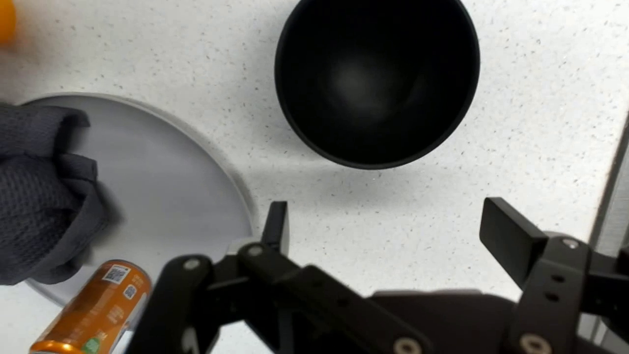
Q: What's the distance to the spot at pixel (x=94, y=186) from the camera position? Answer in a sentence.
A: That's 32.3cm.
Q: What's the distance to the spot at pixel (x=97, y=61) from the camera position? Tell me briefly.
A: Depth: 28.5cm.
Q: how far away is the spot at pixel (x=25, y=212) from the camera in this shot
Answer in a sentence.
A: It's about 27.5cm away.
